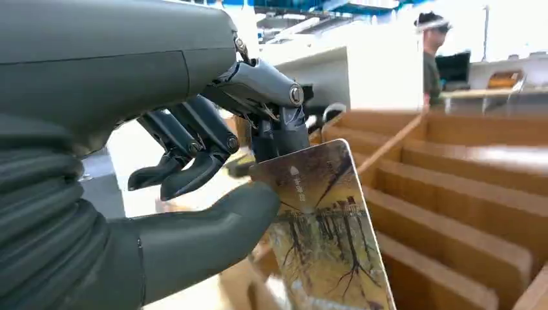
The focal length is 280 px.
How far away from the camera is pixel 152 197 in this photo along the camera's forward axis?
1.735ft

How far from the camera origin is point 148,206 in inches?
19.22
